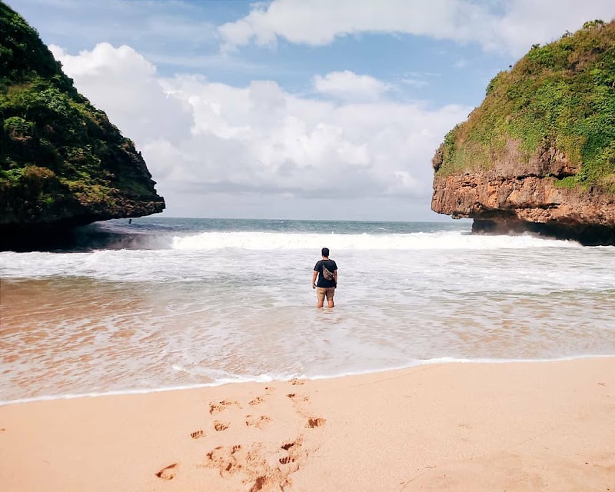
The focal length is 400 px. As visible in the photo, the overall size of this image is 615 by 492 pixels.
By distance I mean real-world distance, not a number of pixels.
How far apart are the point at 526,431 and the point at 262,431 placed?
2159 mm

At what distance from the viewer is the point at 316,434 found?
326 cm

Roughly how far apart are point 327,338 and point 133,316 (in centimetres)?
382

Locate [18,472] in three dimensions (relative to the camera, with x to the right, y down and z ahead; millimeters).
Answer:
(-2037, 1597, 2812)

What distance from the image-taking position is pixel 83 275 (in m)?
12.5

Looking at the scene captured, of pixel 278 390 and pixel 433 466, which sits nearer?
pixel 433 466

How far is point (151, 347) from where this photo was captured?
5.70 m

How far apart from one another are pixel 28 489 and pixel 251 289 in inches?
306

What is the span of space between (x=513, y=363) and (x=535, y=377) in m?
0.50

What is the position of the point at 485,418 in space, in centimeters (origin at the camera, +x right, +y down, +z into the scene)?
(156, 151, 349)

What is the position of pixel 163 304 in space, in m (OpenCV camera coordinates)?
(-3.08, 1.26, 8.52)

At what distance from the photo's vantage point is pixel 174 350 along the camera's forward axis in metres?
5.58

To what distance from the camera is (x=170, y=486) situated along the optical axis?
104 inches

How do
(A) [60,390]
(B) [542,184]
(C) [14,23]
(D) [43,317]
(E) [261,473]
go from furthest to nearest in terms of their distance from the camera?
1. (B) [542,184]
2. (C) [14,23]
3. (D) [43,317]
4. (A) [60,390]
5. (E) [261,473]

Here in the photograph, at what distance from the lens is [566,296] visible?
374 inches

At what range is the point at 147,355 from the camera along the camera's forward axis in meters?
5.38

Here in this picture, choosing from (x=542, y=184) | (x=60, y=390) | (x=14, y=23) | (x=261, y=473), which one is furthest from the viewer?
(x=542, y=184)

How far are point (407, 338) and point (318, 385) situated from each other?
91.8 inches

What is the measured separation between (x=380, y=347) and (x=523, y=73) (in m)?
27.8

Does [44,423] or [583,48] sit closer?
[44,423]

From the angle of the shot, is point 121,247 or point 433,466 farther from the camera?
point 121,247

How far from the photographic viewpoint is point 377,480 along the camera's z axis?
2.68 meters

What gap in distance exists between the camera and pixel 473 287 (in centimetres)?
1087
